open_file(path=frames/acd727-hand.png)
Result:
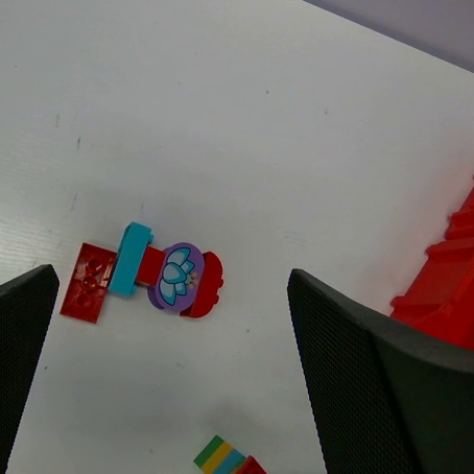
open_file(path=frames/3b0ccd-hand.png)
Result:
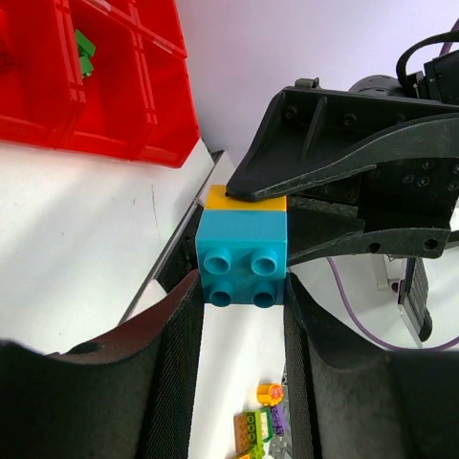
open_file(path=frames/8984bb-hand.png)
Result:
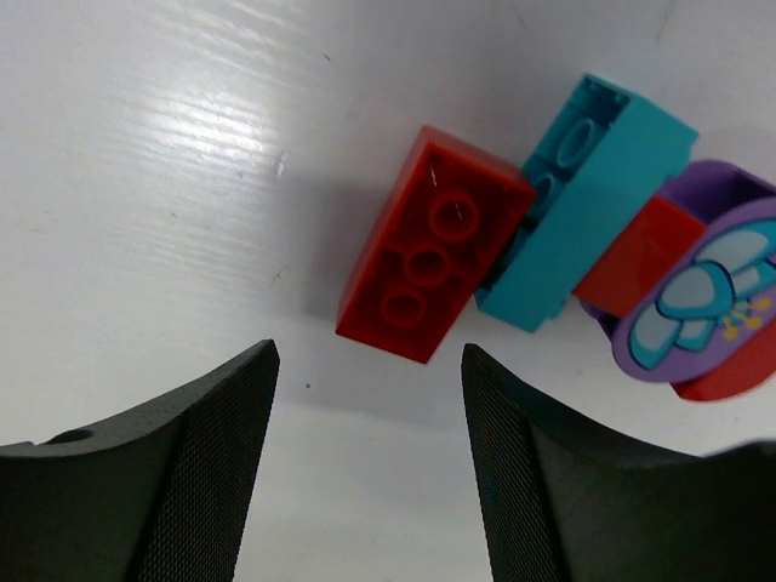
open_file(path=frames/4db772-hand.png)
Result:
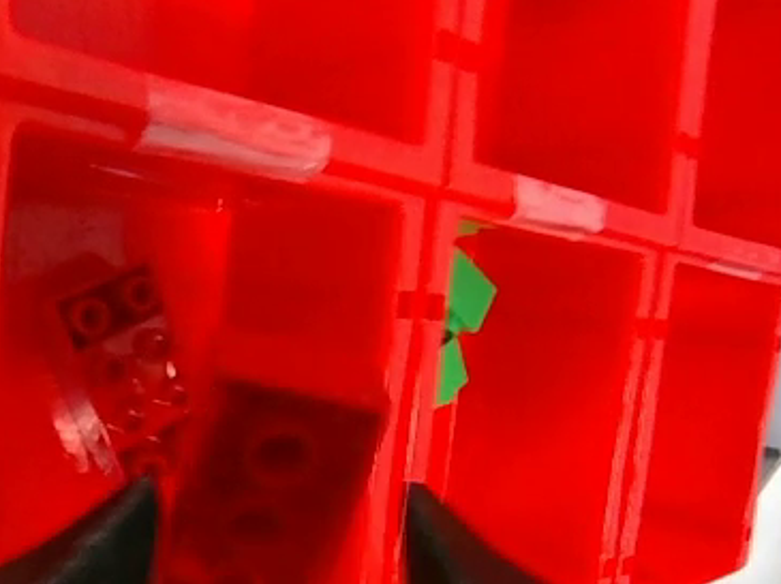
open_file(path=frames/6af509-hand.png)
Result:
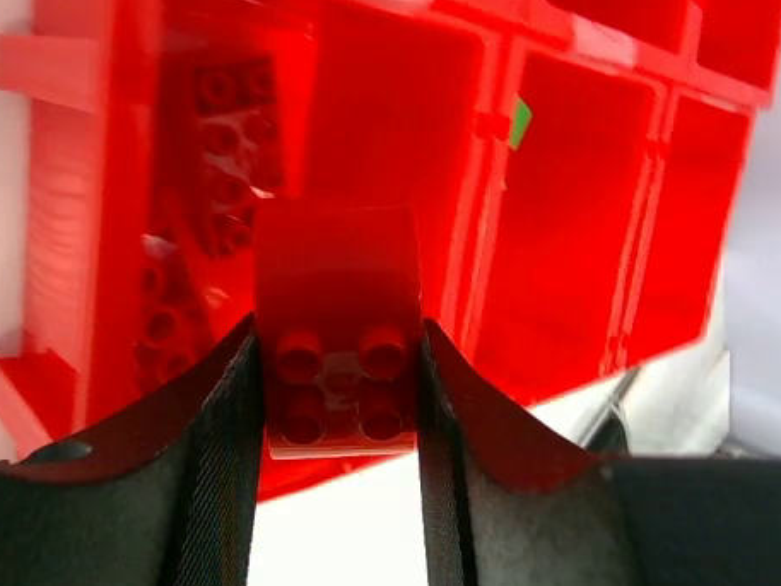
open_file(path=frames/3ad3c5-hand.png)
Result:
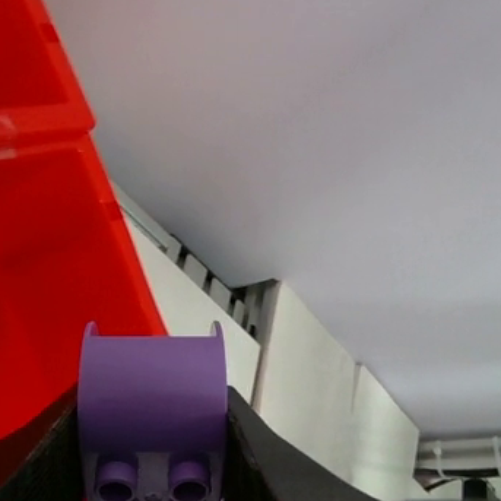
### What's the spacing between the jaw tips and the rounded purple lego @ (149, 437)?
3 centimetres

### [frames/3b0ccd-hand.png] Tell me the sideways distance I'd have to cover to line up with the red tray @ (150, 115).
15 centimetres left

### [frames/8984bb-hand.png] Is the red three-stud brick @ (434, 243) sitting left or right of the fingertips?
right

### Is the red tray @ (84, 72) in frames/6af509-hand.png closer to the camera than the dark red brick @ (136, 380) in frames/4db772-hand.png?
yes

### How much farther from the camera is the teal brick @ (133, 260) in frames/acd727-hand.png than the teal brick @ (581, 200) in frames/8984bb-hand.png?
24 centimetres

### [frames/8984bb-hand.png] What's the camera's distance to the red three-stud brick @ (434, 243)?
13 centimetres

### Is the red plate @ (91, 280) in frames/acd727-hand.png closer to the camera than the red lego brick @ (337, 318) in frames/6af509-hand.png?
no

